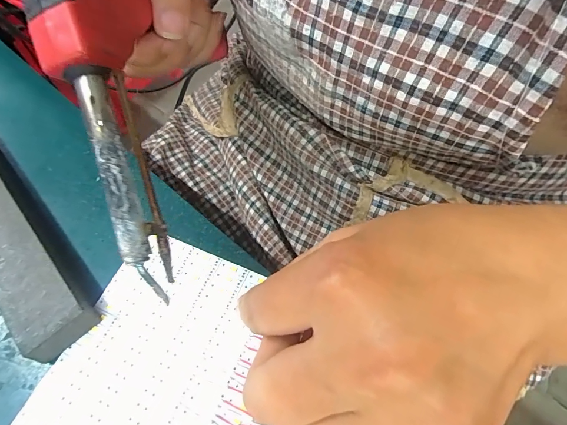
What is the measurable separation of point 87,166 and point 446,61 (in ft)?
0.734

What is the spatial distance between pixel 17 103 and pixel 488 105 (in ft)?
1.071

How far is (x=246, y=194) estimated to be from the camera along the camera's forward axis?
0.272 meters

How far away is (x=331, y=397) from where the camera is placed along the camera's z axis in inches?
3.93

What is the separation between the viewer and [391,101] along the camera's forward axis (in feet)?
0.512

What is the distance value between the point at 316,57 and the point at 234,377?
162 mm

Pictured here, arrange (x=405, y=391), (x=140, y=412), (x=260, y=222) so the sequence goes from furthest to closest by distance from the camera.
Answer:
(x=260, y=222), (x=140, y=412), (x=405, y=391)

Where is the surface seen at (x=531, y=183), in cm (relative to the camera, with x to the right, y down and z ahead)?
(15.2, -1.8, 21.7)

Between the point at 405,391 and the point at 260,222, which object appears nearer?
the point at 405,391

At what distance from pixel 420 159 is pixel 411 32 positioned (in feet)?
0.330

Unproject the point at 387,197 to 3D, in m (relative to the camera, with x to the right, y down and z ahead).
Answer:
(0.068, -0.010, 0.229)

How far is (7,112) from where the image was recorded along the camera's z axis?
0.848 ft

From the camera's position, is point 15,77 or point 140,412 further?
point 15,77

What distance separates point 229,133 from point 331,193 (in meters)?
0.110

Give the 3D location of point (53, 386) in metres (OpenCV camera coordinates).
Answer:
(-0.113, 0.085, 0.162)

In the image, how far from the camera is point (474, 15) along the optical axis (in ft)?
0.395

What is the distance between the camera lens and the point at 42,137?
0.808 feet

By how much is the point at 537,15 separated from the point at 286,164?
17.6 cm

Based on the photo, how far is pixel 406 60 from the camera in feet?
0.463

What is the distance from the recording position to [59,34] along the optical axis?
13.1cm

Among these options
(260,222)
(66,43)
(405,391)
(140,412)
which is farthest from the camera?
(260,222)

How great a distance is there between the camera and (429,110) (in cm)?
14.9

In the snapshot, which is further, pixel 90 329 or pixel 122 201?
pixel 90 329
